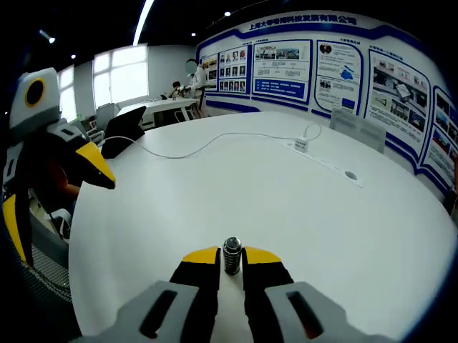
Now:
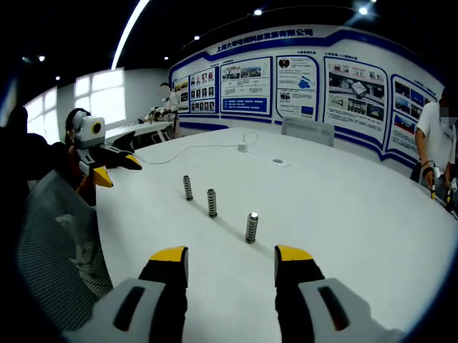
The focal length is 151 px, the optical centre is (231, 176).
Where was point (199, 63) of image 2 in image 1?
[230, 40]
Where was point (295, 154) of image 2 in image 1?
[361, 164]
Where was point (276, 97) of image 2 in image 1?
[315, 84]
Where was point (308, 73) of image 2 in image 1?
[351, 64]
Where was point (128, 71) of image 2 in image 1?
[152, 47]
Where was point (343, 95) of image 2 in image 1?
[387, 95]
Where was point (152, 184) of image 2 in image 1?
[156, 210]
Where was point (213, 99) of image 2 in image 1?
[244, 79]
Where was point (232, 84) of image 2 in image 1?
[266, 65]
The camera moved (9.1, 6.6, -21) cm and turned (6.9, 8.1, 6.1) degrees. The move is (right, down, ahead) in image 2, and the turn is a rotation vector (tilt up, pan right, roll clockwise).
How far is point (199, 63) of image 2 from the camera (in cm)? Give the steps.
In image 1: (230, 40)
Lens distortion: too large to triangulate
Estimated depth ≈ 284.5 cm
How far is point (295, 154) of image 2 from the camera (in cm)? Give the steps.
In image 1: (361, 164)
Lens distortion: too large to triangulate
Estimated depth ≈ 64.9 cm
